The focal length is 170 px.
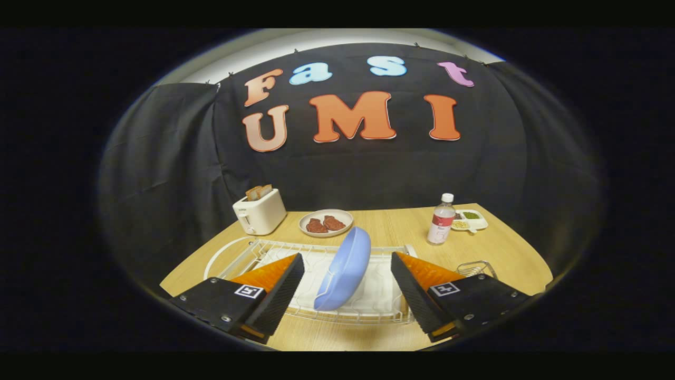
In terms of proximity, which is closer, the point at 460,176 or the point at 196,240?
the point at 460,176

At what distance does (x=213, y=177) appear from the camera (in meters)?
0.804

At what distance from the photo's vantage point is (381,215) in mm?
687

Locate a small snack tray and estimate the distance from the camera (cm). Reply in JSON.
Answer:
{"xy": [471, 219], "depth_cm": 48.6}

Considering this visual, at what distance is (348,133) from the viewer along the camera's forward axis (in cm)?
67.1

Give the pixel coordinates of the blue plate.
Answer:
[344, 269]

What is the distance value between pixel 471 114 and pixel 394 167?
1.585 ft

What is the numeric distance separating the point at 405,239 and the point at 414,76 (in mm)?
750

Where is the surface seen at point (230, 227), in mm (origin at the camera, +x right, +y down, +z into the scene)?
(-509, 162, 667)

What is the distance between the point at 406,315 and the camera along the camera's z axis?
8.48 inches

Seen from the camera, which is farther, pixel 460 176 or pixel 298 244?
pixel 460 176

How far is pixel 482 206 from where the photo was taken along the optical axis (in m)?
0.649

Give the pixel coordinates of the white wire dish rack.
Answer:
[264,252]

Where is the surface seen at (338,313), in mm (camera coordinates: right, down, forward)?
(-6, 244, 248)

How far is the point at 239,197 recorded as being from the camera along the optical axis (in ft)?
2.952

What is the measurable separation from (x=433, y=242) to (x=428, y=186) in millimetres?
356

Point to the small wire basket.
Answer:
[475,268]

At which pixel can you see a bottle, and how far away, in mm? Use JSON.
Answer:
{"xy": [442, 220], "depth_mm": 380}

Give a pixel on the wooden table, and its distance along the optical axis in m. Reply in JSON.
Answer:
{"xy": [395, 224], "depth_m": 0.591}

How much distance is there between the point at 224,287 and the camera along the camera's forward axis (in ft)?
0.220

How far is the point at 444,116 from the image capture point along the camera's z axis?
0.558 metres

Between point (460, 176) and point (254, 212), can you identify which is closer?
point (254, 212)

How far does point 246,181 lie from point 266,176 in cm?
15.3
